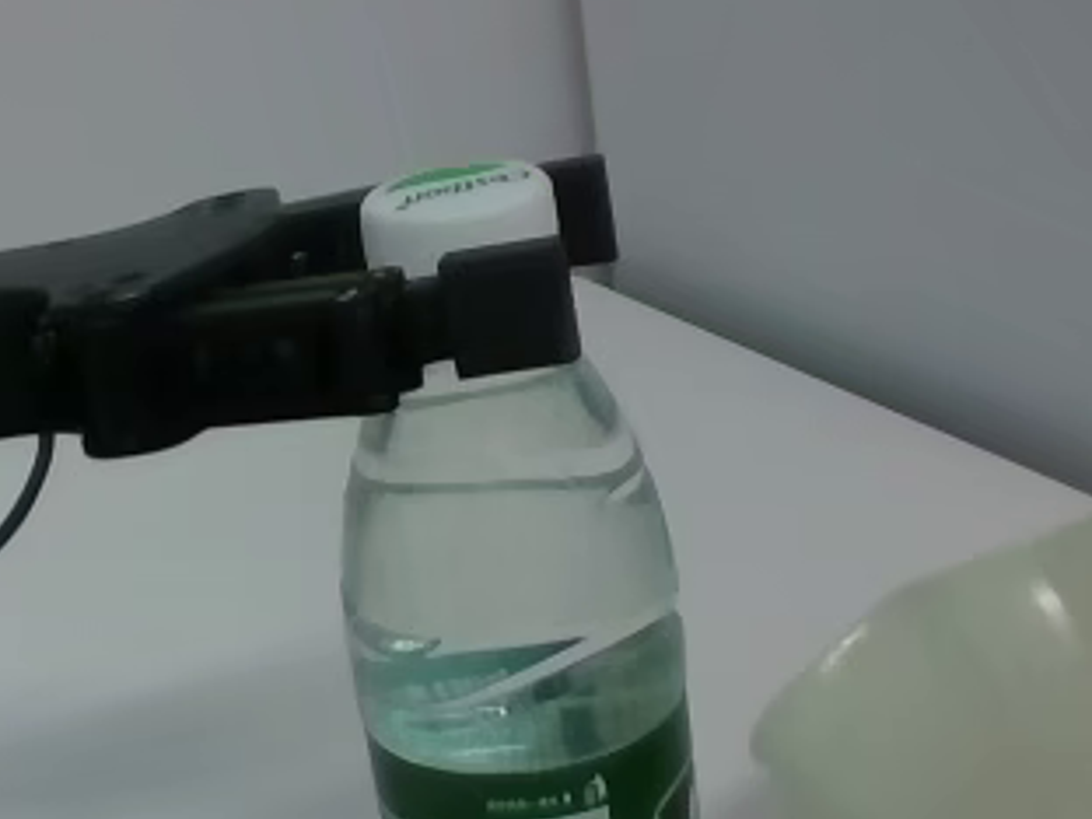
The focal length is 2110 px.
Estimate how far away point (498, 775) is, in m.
0.370
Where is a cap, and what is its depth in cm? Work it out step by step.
Pixel: (470, 211)
Endpoints: (365, 241), (550, 188)
Apparent size = √((550 − 365)² + (241 − 188)²) = 192 px
Physical size ≈ 3.1 cm
Depth = focal length × physical size ÷ apparent size = 2110 × 3.1 ÷ 192 = 34.1 cm
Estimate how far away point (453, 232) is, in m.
0.341
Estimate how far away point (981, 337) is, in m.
0.659
